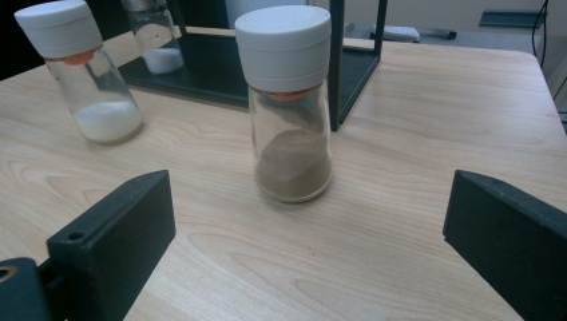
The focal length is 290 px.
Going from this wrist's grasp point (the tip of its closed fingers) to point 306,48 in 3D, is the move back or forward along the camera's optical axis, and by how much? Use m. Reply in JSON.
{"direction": "forward", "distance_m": 0.040}

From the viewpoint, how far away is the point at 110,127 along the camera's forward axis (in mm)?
307

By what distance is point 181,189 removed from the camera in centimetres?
26.0

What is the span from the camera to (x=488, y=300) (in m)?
0.169

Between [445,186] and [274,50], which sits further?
[445,186]

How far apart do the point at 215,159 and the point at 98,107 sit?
0.434ft

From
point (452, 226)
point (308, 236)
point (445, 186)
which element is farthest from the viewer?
point (445, 186)

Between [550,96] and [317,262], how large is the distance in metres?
0.354

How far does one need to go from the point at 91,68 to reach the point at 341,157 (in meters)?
0.251

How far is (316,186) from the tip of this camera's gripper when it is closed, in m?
0.113

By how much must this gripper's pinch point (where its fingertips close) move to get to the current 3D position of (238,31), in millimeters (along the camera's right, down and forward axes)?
(-33, -77, 47)

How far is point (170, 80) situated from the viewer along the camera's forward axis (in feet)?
1.386

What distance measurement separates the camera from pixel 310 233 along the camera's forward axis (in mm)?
213

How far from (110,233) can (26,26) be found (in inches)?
10.89

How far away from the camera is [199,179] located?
26.8 cm

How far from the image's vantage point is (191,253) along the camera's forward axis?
0.206 meters

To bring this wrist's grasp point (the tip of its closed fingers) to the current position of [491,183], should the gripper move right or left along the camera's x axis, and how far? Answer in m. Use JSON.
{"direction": "right", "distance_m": 0.047}

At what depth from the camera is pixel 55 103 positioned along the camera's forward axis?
16.79 inches

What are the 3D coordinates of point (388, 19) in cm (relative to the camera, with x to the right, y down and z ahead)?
(53.9, -72.3, 148.0)

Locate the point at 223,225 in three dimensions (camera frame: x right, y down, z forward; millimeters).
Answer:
(-46, 50, 225)

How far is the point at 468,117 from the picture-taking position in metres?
0.318

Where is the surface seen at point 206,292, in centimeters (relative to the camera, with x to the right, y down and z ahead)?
(-4.8, 8.3, 18.4)

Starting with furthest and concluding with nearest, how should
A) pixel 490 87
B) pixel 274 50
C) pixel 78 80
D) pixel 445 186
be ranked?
pixel 490 87 → pixel 78 80 → pixel 445 186 → pixel 274 50

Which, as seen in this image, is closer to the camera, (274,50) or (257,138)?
(274,50)

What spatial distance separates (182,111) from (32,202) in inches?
7.06

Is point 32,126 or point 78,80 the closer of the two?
point 78,80

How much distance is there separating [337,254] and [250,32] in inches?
5.88
